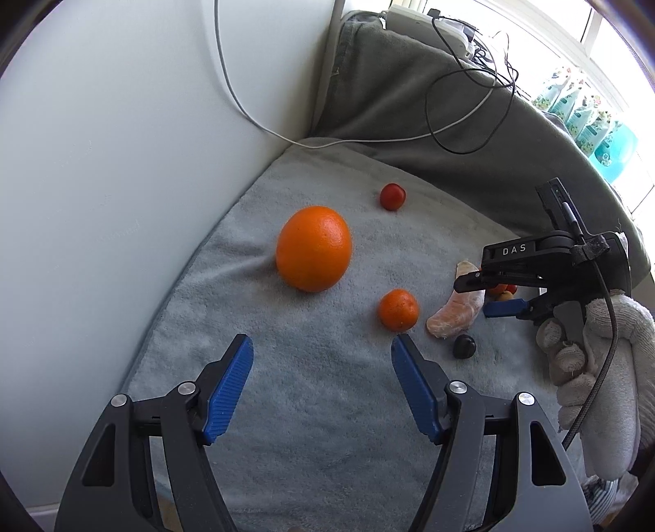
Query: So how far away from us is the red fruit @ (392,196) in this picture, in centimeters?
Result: That's 28.1 centimeters.
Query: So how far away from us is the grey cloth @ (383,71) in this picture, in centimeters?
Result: That's 25.2 centimeters.
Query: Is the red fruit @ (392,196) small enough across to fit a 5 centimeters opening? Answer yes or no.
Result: yes
